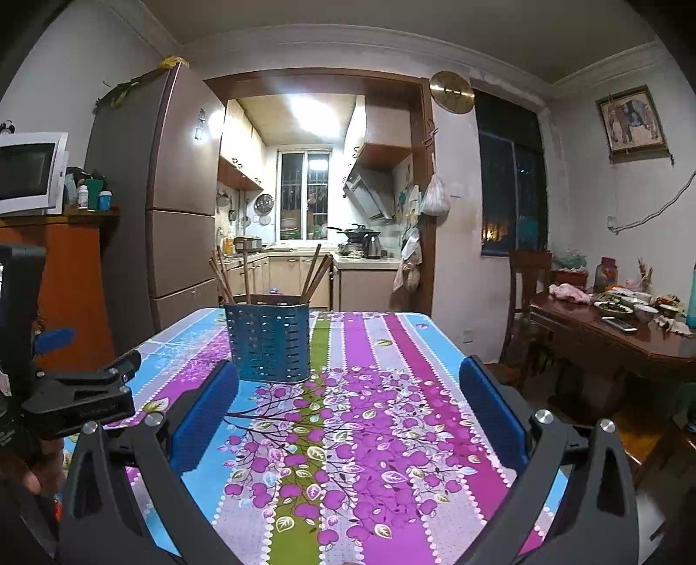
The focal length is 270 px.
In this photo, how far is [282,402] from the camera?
0.38 metres

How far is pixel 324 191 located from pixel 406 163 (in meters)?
1.89

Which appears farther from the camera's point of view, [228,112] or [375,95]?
[228,112]

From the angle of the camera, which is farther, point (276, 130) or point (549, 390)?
point (276, 130)

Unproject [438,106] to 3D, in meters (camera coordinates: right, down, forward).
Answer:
(0.599, -1.223, 1.428)

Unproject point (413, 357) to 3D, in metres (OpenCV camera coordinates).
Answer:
(0.133, 0.149, 0.541)

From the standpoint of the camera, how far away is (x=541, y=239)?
1832 mm

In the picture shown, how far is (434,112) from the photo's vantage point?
143.3cm

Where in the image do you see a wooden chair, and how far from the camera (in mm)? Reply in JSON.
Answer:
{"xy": [532, 260], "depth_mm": 1644}

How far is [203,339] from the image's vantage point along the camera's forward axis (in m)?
0.58

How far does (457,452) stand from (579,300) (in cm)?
109.1

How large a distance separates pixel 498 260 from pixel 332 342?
1.55m

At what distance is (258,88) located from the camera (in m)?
1.42

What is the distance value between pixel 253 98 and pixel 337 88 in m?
0.98

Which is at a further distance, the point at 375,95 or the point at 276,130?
the point at 276,130

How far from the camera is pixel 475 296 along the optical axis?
5.560ft

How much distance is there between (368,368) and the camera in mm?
497

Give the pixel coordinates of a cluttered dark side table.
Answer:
(580, 319)

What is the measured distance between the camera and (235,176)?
8.208ft
